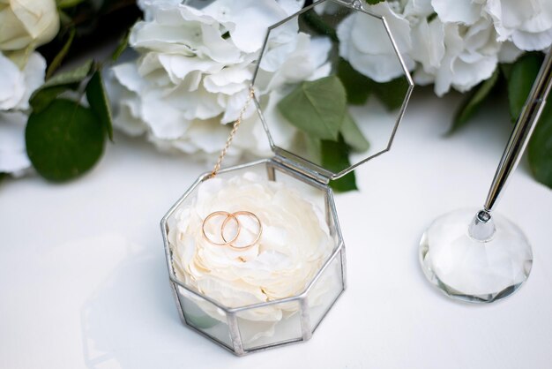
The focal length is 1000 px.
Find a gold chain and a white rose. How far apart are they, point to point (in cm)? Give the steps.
Gold chain: pixel (232, 133), depth ≈ 57.9 cm
White rose: pixel (257, 263), depth ≈ 52.6 cm
Gap in the image plane ≈ 7.2 cm
Depth gap = 57.9 - 52.6 = 5.3 cm
Straight-line distance = sqrt(gap in the image plane^2 + depth gap^2) = sqrt(7.2^2 + 5.3^2) = 8.9 cm
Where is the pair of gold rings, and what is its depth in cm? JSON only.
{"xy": [237, 229], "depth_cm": 54.8}
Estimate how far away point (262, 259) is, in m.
0.529
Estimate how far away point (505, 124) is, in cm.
62.4
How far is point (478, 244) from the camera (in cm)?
55.9
